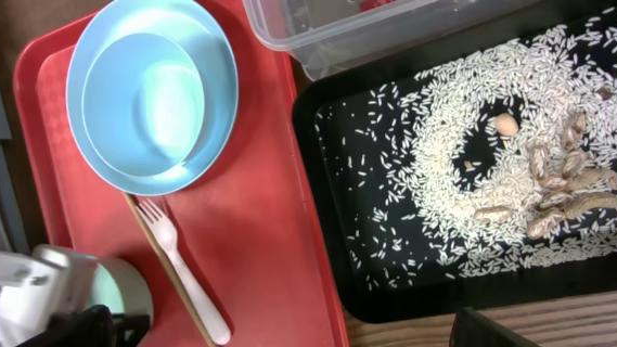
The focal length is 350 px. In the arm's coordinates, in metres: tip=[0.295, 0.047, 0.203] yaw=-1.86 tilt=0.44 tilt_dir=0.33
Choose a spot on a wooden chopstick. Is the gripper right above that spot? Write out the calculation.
Wooden chopstick: pixel (161, 254)
Spot straight below the gripper: (348, 218)
Offset right in the picture: about -0.183 m
Offset up in the picture: about -0.044 m
Picture right, in the arm's axes = (cos(yaw), sin(yaw)) = (cos(-1.86), sin(-1.86)) = (-0.285, -0.958)
Picture up, in the arm's axes = (-sin(yaw), cos(yaw)) = (0.958, -0.285)
Move = offset right * picture right + offset up * picture up = -0.183 * (-0.285, -0.958) + (-0.044) * (0.958, -0.285) = (0.010, 0.188) m
Target = tip + move = (0.295, 0.047) + (0.010, 0.188) = (0.305, 0.235) m
Distance to move = sqrt(0.010^2 + 0.188^2) = 0.188 m
Lined up (within 0.02 m)? 0.188 >= 0.02, so no
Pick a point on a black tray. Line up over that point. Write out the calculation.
Black tray: pixel (596, 275)
Spot straight below the gripper: (348, 218)
Offset right in the picture: about 0.171 m
Offset up in the picture: about -0.031 m
Picture right, in the arm's axes = (cos(yaw), sin(yaw)) = (cos(-1.86), sin(-1.86)) = (-0.285, -0.958)
Picture up, in the arm's axes = (-sin(yaw), cos(yaw)) = (0.958, -0.285)
Move = offset right * picture right + offset up * picture up = 0.171 * (-0.285, -0.958) + (-0.031) * (0.958, -0.285) = (-0.078, -0.155) m
Target = tip + move = (0.295, 0.047) + (-0.078, -0.155) = (0.217, -0.108) m
Distance to move = sqrt((-0.078)^2 + (-0.155)^2) = 0.174 m
Lined up already (within 0.02 m)? 0.174 >= 0.02, so no
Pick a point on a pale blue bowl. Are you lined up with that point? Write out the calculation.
Pale blue bowl: pixel (175, 20)
Spot straight below the gripper: (348, 218)
Offset right in the picture: about -0.155 m
Offset up in the picture: about 0.174 m
Picture right, in the arm's axes = (cos(yaw), sin(yaw)) = (cos(-1.86), sin(-1.86)) = (-0.285, -0.958)
Picture up, in the arm's axes = (-sin(yaw), cos(yaw)) = (0.958, -0.285)
Move = offset right * picture right + offset up * picture up = -0.155 * (-0.285, -0.958) + 0.174 * (0.958, -0.285) = (0.211, 0.099) m
Target = tip + move = (0.295, 0.047) + (0.211, 0.099) = (0.506, 0.146) m
Distance to move = sqrt(0.211^2 + 0.099^2) = 0.233 m
Lined up (within 0.02 m)? 0.233 >= 0.02, so no
